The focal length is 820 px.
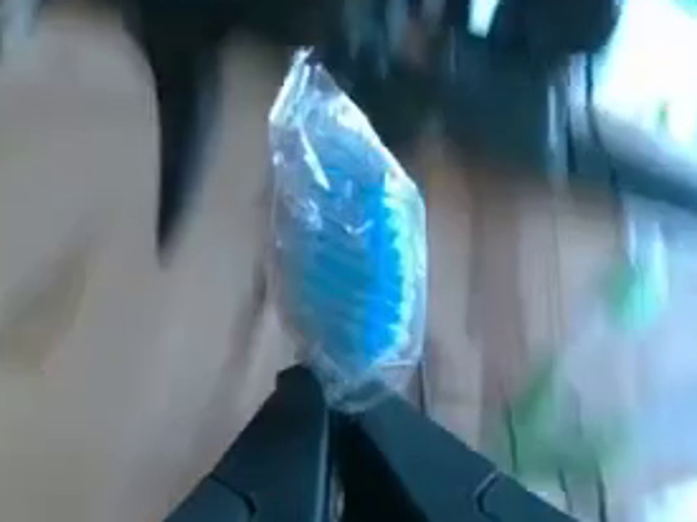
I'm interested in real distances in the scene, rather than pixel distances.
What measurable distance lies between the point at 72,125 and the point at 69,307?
0.155m

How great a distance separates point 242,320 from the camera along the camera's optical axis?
17.87 inches

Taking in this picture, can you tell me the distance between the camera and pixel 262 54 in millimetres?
297

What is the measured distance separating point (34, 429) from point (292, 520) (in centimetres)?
33.0

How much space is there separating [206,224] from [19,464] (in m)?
0.197

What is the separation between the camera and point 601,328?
1.874ft

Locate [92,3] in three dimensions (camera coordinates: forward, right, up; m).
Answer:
(0.618, -0.199, 0.200)

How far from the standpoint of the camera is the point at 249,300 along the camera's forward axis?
46.7 cm

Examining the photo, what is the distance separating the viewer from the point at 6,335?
38.8cm

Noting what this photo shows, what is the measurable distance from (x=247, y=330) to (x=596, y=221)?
0.334 meters

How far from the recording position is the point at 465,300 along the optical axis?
539 millimetres

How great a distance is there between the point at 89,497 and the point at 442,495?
0.313m

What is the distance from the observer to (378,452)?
0.081m

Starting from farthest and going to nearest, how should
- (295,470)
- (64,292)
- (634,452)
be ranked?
(634,452)
(64,292)
(295,470)

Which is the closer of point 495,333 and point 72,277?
point 72,277

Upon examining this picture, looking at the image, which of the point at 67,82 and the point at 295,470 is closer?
the point at 295,470

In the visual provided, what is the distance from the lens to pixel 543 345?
53.6 centimetres

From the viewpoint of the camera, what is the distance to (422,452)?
80 millimetres

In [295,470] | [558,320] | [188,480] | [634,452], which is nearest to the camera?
[295,470]

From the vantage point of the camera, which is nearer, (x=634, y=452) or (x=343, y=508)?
(x=343, y=508)

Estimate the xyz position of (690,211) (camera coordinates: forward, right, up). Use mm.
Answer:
(720, 282, 41)

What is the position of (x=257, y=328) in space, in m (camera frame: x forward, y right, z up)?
(0.455, -0.052, -0.037)

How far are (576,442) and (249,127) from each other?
29.8 centimetres
